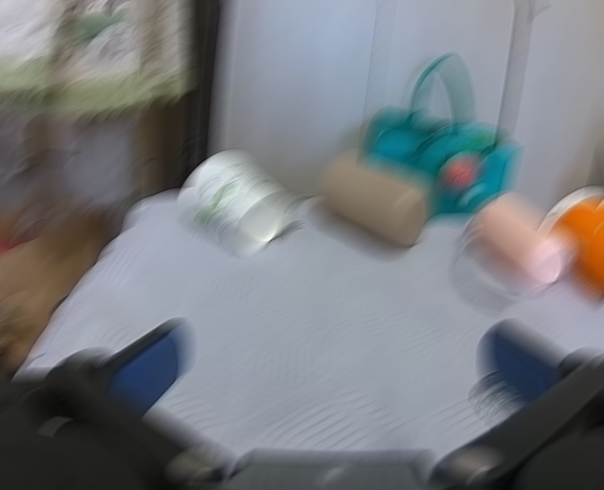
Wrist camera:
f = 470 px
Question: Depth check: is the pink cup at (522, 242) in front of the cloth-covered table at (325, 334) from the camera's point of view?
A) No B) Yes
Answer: A) No

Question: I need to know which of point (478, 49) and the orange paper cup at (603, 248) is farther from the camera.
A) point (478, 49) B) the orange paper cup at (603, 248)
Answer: A) point (478, 49)

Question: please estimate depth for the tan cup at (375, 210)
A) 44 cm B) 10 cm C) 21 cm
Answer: A) 44 cm

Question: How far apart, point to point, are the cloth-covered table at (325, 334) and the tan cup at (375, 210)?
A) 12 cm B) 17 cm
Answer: B) 17 cm

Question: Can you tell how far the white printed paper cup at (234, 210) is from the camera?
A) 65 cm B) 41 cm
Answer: B) 41 cm

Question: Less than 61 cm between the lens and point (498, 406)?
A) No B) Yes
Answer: B) Yes

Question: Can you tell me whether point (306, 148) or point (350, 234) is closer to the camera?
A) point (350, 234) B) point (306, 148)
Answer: A) point (350, 234)

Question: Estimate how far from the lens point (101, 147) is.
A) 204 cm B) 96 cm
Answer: B) 96 cm

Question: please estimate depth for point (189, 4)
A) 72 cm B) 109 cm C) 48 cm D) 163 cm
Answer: B) 109 cm

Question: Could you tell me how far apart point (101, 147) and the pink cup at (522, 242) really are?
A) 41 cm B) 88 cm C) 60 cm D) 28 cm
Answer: B) 88 cm

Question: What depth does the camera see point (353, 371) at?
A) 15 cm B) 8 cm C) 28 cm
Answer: C) 28 cm

